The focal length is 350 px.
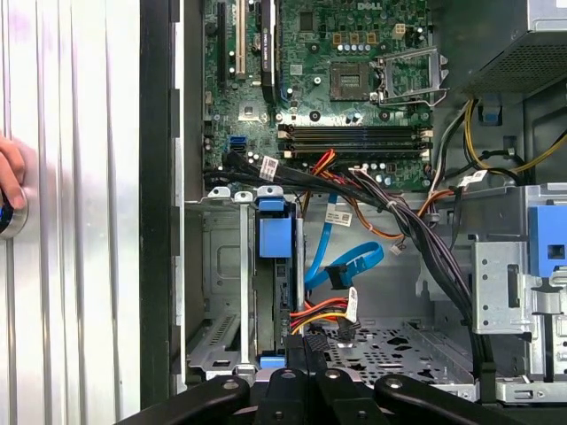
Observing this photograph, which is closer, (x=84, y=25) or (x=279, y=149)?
(x=279, y=149)

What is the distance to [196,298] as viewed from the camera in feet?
1.117

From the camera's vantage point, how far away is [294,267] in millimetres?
247

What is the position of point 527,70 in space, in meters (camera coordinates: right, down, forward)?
(0.212, -0.126, 0.299)

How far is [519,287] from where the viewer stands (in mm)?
230

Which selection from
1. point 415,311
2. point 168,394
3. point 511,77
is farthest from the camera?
point 415,311

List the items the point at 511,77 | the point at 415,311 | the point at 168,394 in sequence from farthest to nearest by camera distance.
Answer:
the point at 415,311
the point at 511,77
the point at 168,394

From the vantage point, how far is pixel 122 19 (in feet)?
1.315

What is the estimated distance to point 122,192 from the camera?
0.397 meters

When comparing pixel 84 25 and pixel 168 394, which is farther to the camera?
pixel 84 25

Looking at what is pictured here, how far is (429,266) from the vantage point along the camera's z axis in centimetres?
27.3

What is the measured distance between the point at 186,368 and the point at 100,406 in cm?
24.9

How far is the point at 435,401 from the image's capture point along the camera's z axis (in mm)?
99

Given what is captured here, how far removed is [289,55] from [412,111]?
0.478 ft

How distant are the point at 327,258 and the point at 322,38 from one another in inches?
9.47

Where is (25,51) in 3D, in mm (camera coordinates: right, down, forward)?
(-295, -190, 401)

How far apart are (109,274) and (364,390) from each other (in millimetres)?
364

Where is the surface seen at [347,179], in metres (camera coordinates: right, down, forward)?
(0.061, -0.034, 0.325)

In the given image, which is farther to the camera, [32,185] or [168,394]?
[32,185]

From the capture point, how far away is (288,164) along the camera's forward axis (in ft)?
1.234

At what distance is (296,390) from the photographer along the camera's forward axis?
0.104 metres

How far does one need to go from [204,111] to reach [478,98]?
0.289 metres

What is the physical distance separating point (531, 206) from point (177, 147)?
0.236 metres
